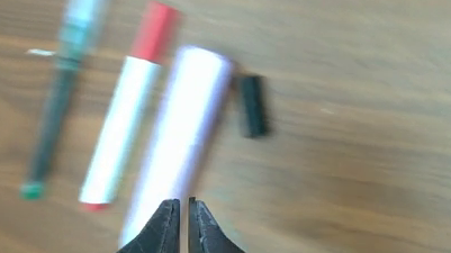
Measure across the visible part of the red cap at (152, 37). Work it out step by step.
Physical size ≈ 2.9 cm
Endpoints: (145, 58), (164, 4)
Size in the image = √((164 − 145)² + (58 − 4)²) = 57 px
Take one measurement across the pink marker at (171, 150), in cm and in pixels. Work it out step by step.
Physical size ≈ 2.6 cm
Endpoints: (150, 143), (198, 159)
Size in the image = √((198 − 150)² + (159 − 143)²) = 51 px
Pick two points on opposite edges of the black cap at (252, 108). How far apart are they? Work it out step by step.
Physical size ≈ 2.9 cm
Endpoints: (248, 76), (257, 136)
Size in the image = √((257 − 248)² + (136 − 76)²) = 61 px
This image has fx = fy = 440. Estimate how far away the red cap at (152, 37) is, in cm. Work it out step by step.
Distance from the camera = focal length × physical size / size in the image = 440 × 2.9 / 57 = 22.4 cm
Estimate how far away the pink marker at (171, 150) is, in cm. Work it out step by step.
Distance from the camera = focal length × physical size / size in the image = 440 × 2.6 / 51 = 22.4 cm
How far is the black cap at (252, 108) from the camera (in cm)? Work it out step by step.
Distance from the camera = focal length × physical size / size in the image = 440 × 2.9 / 61 = 20.9 cm
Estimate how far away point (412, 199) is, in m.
0.20
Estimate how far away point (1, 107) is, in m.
0.29
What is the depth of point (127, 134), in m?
0.25
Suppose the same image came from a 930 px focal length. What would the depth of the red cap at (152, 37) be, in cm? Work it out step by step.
Distance from the camera = focal length × physical size / size in the image = 930 × 2.9 / 57 = 47.3 cm
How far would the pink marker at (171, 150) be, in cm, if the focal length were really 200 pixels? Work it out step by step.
Distance from the camera = focal length × physical size / size in the image = 200 × 2.6 / 51 = 10.2 cm
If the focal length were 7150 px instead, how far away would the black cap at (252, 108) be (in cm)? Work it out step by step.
Distance from the camera = focal length × physical size / size in the image = 7150 × 2.9 / 61 = 339.9 cm
